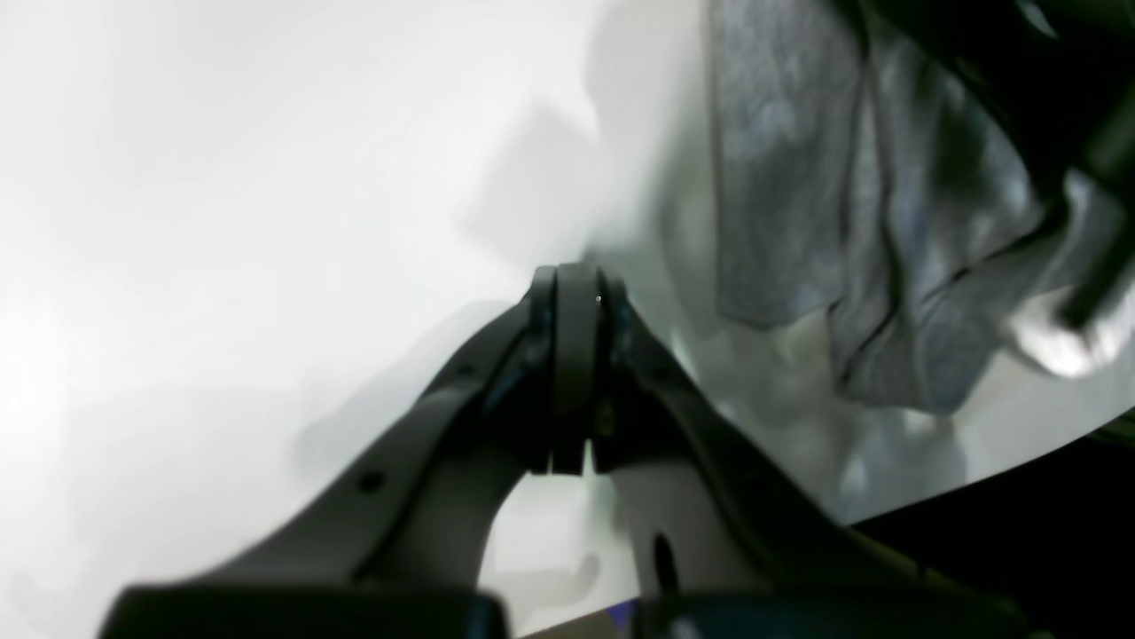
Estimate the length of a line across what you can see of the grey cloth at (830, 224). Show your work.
Physical span ≈ 12.5 cm
Edge pixels: (752, 324), (951, 72)
Apparent span = √((951 − 752)² + (324 − 72)²) = 321 px
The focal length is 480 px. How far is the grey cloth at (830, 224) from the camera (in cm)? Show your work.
Distance from the camera = focal length × physical span / apparent span = 480 × 12.5 / 321 = 18.7 cm
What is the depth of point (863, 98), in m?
0.18
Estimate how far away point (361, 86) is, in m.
0.14
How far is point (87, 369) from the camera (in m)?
0.13
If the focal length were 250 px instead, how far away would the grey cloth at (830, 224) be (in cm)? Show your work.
Distance from the camera = focal length × physical span / apparent span = 250 × 12.5 / 321 = 9.7 cm
